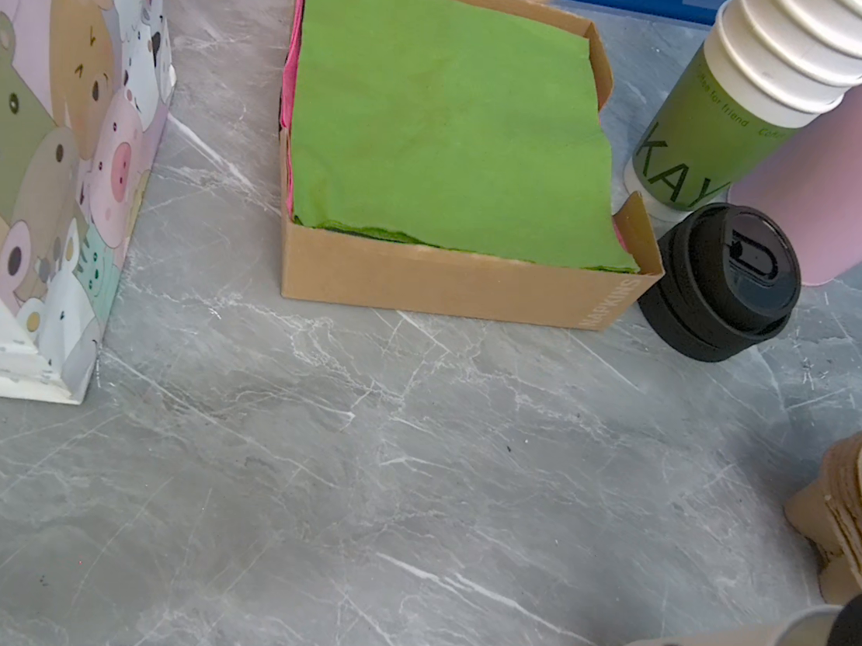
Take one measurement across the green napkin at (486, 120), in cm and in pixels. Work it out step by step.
Actual size ≈ 19.4 cm
Edges: (296, 89), (607, 140)
Apparent size = √((607 - 296)² + (140 - 89)²) = 315 px
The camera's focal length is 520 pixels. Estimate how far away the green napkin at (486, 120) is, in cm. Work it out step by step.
Distance = focal length · actual size / apparent size = 520 · 19.4 / 315 = 32.0 cm
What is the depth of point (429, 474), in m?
0.272
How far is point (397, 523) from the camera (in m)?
0.258
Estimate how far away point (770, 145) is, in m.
0.324
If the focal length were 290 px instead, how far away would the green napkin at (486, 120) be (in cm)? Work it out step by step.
Distance = focal length · actual size / apparent size = 290 · 19.4 / 315 = 17.9 cm
